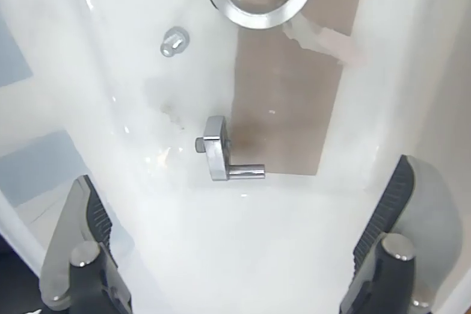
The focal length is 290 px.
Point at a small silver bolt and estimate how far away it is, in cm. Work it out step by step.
Location: (177, 39)
Endpoints: (161, 54), (185, 30)
Span in pixels = sqrt((185 - 161)**2 + (54 - 30)**2) = 34 px
Physical span ~ 1.8 cm
Depth = focal length * physical span / span in pixels = 290 * 1.8 / 34 = 15.4 cm
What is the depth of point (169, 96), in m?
0.178
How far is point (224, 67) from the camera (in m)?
0.166
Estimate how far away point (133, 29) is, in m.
0.154
